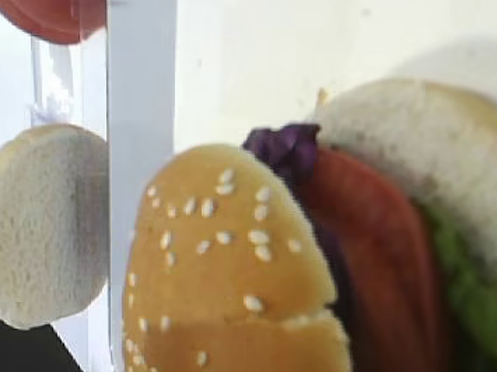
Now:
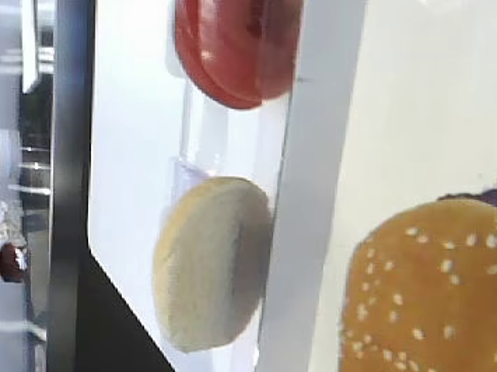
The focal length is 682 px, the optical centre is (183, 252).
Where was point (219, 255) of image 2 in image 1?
[51, 215]
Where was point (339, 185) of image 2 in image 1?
[175, 124]
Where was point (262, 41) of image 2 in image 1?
out of view
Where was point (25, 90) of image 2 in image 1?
out of view
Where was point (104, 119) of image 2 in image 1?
out of view
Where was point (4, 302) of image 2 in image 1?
out of view
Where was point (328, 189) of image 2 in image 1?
[164, 130]
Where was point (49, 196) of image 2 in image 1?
out of view
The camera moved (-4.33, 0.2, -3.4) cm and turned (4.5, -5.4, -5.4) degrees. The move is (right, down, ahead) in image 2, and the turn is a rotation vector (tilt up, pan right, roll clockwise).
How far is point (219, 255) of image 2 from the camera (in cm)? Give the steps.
Match in image 1: (51, 215)
Lens distortion: small
With the camera's turn undone = (51, 215) rotated by (-4.5, 5.4, 5.4) degrees = (118, 260)
Shift in x = 118 - 219 = -101 px
Pixels from centre = 118 - 183 = -65 px
Depth = (focal length * move right - pixels from centre * move ahead) / shift = (682 * (-4.33) - (-65) * (-3.4)) / (-101) = (-2953.06 - 221) / (-101) = -3174.06 / (-101) = 31.4 cm
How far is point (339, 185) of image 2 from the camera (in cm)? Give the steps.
Match in image 1: (175, 124)
Lens distortion: small
With the camera's turn undone = (175, 124) rotated by (-4.5, 5.4, 5.4) degrees = (249, 181)
Shift in x = 249 - 339 = -90 px
Pixels from centre = 249 - 183 = 66 px
Depth = (focal length * move right - pixels from centre * move ahead) / shift = (682 * (-4.33) - 66 * (-3.4)) / (-90) = (-2953.06 - (-224.4)) / (-90) = -2728.66 / (-90) = 30.3 cm
